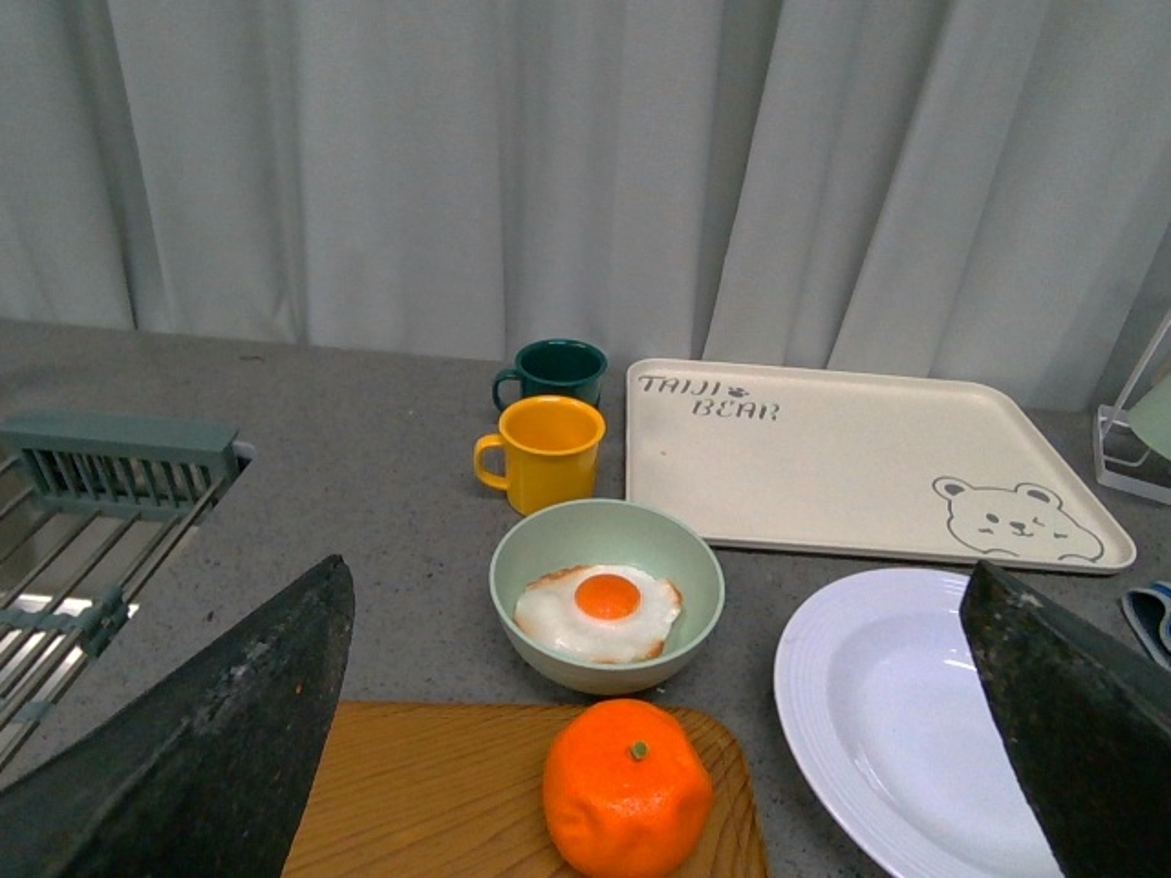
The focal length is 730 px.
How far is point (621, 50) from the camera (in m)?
0.59
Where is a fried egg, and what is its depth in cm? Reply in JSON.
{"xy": [608, 613], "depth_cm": 43.4}
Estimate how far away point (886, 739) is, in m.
0.40
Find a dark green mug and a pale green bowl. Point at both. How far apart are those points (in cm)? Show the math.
Dark green mug: at (568, 366), depth ≈ 63.8 cm
Pale green bowl: at (579, 531), depth ≈ 47.3 cm
Gap in the image plane ≈ 12.5 cm
Depth gap = 63.8 - 47.3 = 16.5 cm
Total distance = √(gap in the image plane² + depth gap²) = √(12.5² + 16.5²) = 20.7 cm
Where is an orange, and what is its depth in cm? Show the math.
Position in the image: (628, 794)
Edges: (544, 788), (712, 788)
Size in pixels = 712 - 544 = 168 px
Real size ≈ 7.2 cm
Depth = focal length · real size / size in pixels = 730 · 7.2 / 168 = 31.3 cm
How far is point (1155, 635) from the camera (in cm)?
47.6
